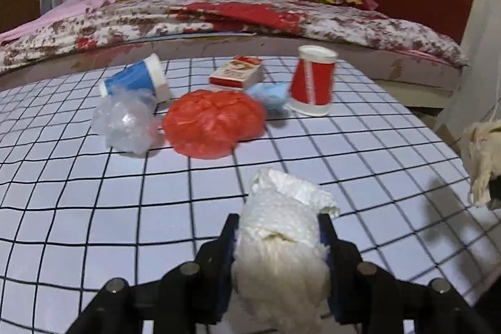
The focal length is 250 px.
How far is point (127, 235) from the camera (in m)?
0.166
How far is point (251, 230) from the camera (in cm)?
9.6
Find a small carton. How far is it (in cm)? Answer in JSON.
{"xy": [242, 72], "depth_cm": 34.3}
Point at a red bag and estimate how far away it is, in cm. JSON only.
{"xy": [205, 125], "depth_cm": 23.9}
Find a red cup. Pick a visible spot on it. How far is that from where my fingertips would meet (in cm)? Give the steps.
Where the fingertips would meet: at (276, 222), depth ≈ 13.1 cm
Red cup: at (310, 91), depth ≈ 31.6 cm
Forward = object depth − fingertip depth = 31.6 − 13.1 = 18.5 cm
Right of the fingertips ≈ 4.3 cm
Down from the fingertips ≈ -11.8 cm
Straight-line distance = √(forward² + right² + down²) = √(18.5² + 4.3² + (-11.8)²) = 22.4 cm
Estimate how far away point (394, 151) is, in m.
0.291
